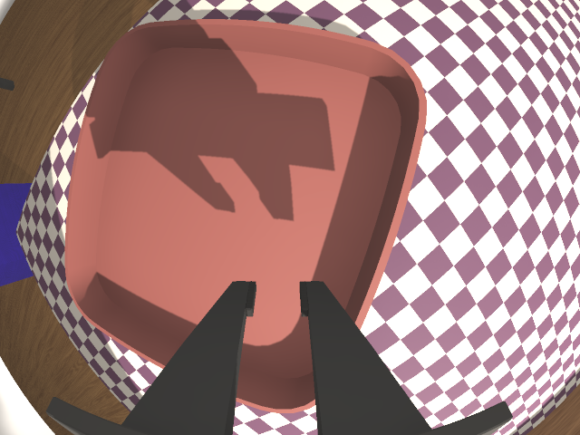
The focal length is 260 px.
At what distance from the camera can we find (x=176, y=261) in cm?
13.6

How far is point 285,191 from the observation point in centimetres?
12.5

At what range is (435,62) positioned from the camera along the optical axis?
11.0 centimetres

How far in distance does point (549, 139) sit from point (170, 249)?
0.246 meters

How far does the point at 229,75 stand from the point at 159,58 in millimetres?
55

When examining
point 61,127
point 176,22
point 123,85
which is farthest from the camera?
point 61,127

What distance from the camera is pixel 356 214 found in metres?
0.121

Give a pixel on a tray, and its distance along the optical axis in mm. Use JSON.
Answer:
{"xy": [239, 187], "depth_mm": 127}

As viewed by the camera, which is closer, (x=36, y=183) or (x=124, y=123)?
(x=124, y=123)

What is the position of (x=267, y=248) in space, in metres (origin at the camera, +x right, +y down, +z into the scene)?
(-0.011, 0.016, 0.128)

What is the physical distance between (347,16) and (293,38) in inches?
1.89

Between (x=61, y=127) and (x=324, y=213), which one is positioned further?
(x=61, y=127)

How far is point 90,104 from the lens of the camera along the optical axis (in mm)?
107

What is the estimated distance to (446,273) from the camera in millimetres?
120

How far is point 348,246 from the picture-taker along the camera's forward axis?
0.123m

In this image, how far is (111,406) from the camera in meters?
1.129

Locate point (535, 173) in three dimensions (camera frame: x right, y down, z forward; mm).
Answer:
(148, -27, 106)

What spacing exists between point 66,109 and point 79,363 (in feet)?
5.156
